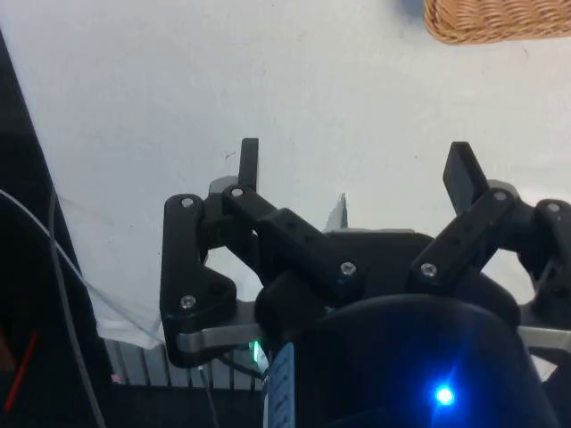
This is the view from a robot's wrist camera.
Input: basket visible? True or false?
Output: true
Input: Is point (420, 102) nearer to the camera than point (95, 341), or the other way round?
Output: point (420, 102)
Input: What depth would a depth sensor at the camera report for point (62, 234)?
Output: Close to 775 mm.
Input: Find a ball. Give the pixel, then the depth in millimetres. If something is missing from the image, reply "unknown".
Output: unknown
